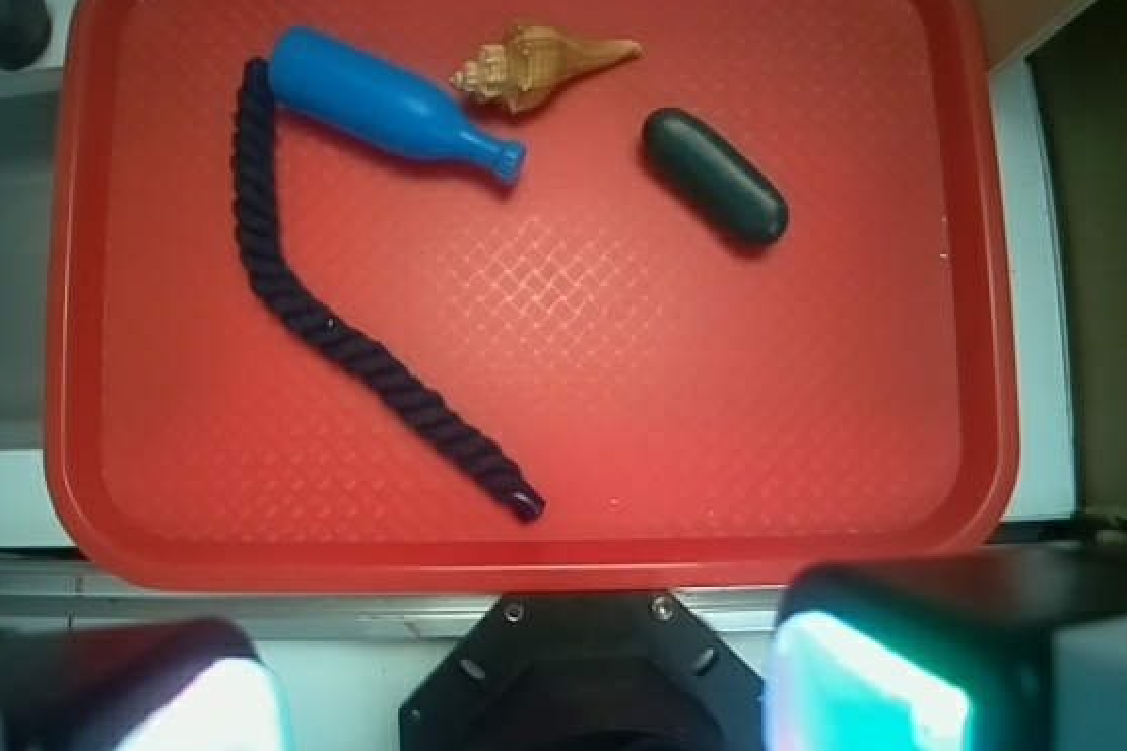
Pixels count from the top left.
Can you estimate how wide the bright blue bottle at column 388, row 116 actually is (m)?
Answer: 0.032 m.
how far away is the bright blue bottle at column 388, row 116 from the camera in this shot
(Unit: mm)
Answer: 261 mm.
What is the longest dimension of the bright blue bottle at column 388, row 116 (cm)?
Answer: 11.1 cm.
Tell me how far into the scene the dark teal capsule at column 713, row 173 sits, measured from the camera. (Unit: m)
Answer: 0.269 m.
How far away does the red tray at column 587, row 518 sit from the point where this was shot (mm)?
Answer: 279 mm.
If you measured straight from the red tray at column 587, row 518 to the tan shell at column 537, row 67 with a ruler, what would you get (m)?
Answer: 0.183 m.
